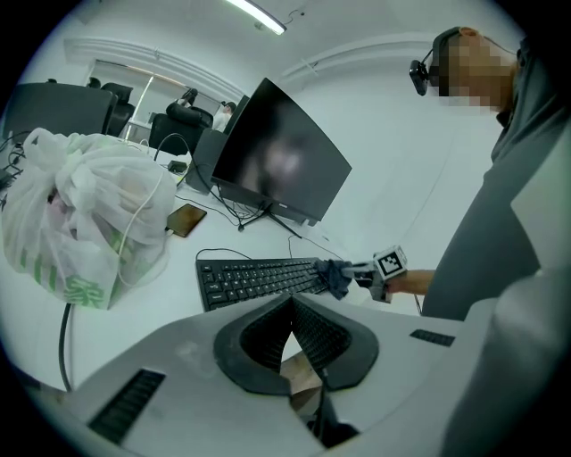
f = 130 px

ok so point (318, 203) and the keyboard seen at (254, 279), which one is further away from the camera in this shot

point (318, 203)

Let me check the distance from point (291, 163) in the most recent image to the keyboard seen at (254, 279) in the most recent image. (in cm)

42.9 centimeters

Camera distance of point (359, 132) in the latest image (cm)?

109.3 centimeters

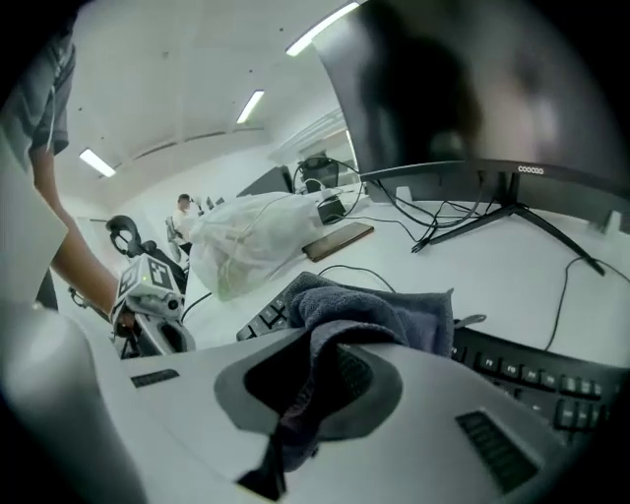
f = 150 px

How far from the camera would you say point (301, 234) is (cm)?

32.6 centimeters

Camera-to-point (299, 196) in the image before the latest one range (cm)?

60.0 centimeters

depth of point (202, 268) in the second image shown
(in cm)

25.8 centimeters

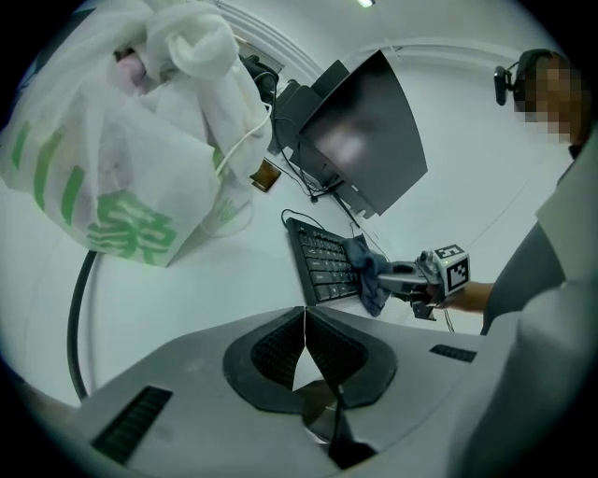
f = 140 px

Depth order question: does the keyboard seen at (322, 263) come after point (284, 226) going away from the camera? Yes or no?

no

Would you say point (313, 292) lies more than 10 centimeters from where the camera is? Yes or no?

yes

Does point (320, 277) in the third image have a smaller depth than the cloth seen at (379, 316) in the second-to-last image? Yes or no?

no

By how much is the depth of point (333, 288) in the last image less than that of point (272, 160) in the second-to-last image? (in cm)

397.4 centimeters

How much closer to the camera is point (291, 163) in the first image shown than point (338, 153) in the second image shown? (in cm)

281.5 centimeters

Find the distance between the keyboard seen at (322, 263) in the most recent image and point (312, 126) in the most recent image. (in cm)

35.3 centimeters

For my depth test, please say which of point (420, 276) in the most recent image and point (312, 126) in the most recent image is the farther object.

point (312, 126) in the most recent image

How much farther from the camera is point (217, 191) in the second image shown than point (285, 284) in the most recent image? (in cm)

320.9 centimeters

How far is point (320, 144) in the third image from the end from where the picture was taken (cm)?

50.3 centimeters

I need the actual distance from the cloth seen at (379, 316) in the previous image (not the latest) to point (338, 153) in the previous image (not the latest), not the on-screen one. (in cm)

417.2 centimeters

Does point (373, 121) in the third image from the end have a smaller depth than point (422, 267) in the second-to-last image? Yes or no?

no

